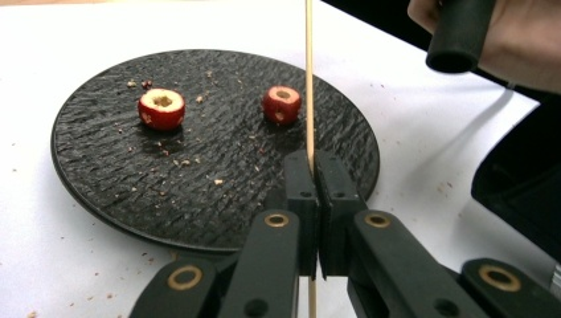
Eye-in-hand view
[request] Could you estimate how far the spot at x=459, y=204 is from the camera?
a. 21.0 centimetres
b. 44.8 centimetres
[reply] a
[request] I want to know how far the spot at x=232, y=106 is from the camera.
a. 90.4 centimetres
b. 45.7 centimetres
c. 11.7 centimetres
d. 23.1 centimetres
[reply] d
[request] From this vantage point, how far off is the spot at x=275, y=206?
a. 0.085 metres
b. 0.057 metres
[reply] a
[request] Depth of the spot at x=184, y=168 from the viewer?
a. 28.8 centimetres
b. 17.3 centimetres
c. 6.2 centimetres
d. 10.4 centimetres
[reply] b
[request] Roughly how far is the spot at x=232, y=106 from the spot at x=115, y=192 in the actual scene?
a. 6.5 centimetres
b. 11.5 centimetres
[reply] b
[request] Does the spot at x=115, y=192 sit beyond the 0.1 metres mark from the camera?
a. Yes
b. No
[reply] a
